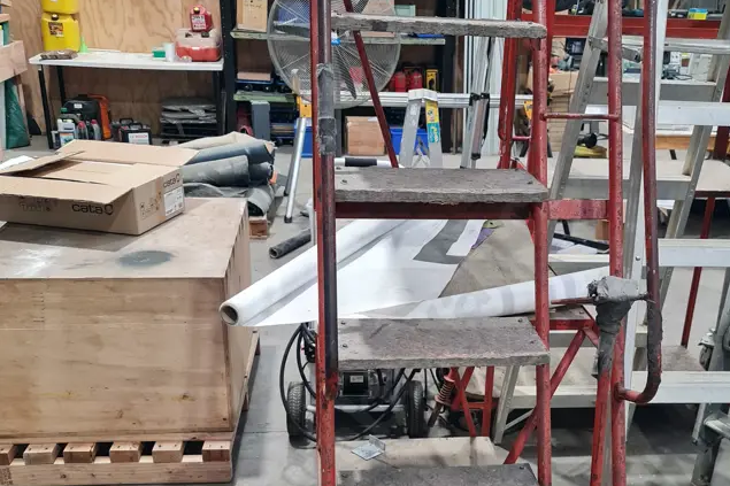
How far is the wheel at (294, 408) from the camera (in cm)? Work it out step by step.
Edges: (295, 381), (296, 442)
Physical size ≈ 22.5 cm
Size in the image = √((296 − 295)² + (442 − 381)²) = 61 px
Focal length ≈ 850 px
Distance from the camera = focal length × physical size / size in the image = 850 × 22.5 / 61 = 313.5 cm
